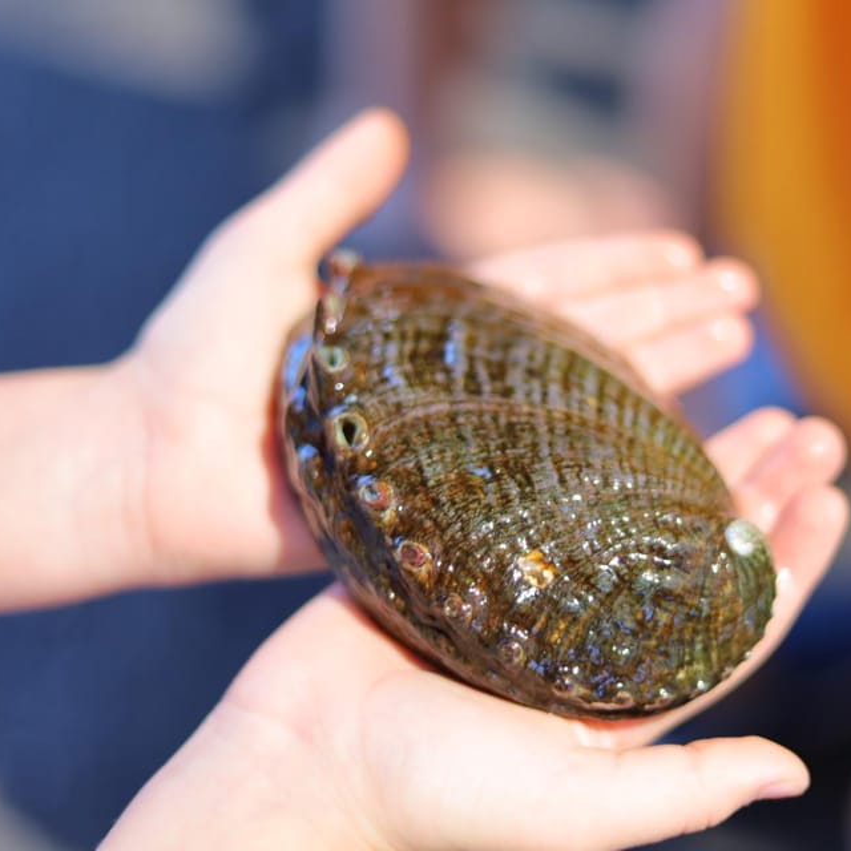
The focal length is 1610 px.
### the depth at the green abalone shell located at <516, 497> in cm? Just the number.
37.5

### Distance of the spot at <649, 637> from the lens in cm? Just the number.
36.8

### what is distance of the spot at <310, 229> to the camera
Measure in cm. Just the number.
45.7

